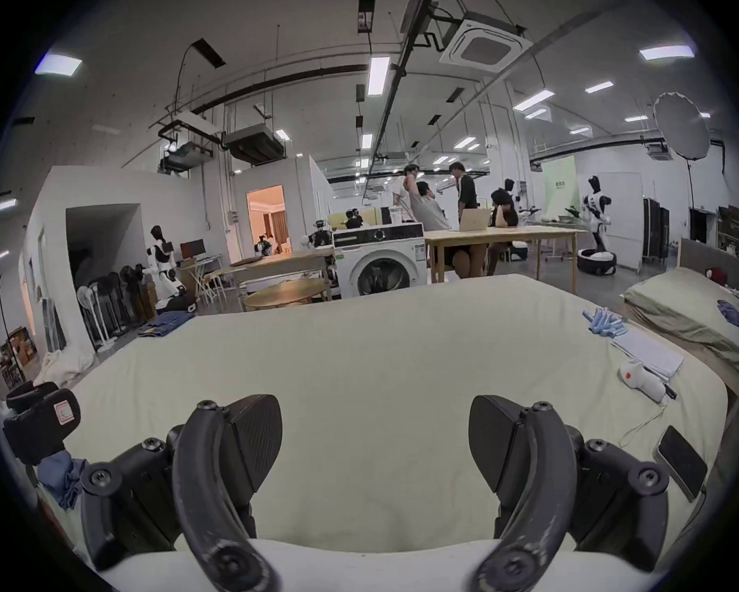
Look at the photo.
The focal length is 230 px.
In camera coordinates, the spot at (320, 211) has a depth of 6.60 m.
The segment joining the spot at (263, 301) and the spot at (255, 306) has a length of 0.08 m.
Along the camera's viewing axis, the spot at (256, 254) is 3.22 m out.
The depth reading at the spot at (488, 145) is 5.27 m.
